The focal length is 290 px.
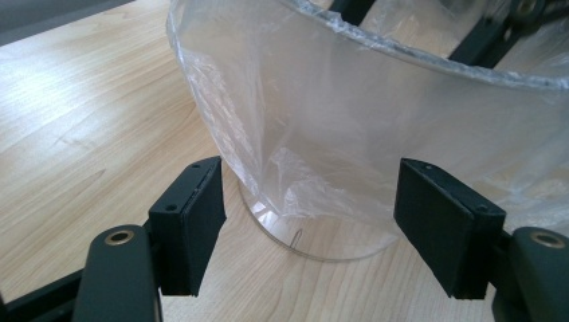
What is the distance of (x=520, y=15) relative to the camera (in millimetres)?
92

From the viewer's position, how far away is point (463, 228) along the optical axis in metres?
0.069

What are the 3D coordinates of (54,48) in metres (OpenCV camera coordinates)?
(-0.228, -0.111, 0.286)

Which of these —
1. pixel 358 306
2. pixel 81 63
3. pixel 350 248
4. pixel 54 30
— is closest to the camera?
pixel 358 306

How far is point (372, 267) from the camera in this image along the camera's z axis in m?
0.201

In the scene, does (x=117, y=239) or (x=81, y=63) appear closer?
(x=117, y=239)

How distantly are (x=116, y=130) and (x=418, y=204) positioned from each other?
234mm

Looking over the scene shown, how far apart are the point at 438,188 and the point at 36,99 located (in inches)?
11.98

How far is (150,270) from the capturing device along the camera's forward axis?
56 millimetres

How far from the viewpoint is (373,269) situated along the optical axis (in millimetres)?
201

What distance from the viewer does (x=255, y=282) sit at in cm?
18.2

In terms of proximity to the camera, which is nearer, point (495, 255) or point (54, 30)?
point (495, 255)

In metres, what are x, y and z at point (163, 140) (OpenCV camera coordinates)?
(-0.099, -0.017, 0.238)

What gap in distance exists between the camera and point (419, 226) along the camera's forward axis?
8.9 centimetres

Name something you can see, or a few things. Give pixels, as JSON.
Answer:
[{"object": "thin see-through bag", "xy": [316, 126]}]

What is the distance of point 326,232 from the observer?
0.211 m

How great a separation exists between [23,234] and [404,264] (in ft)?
0.815

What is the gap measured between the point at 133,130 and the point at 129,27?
0.164 metres
